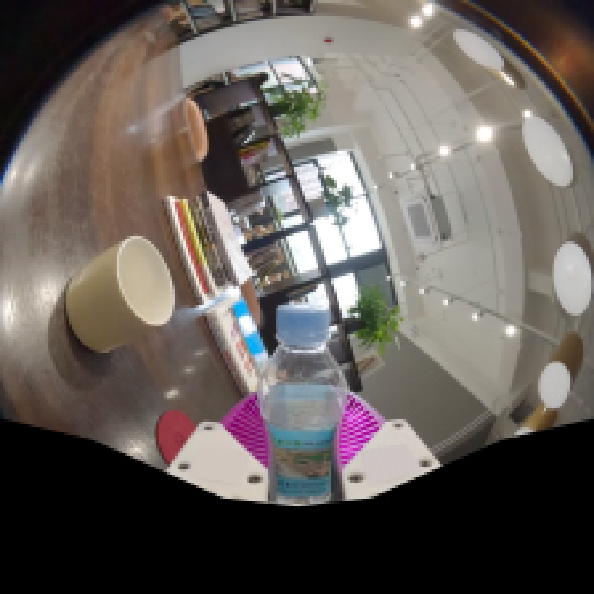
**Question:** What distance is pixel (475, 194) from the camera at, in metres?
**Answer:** 2.75 m

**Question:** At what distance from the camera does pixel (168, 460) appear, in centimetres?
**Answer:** 18 cm

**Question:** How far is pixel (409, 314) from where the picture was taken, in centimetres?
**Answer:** 623 cm

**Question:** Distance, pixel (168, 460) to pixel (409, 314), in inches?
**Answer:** 274 in

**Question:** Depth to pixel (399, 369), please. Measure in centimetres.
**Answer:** 453 cm

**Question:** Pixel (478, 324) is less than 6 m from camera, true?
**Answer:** Yep

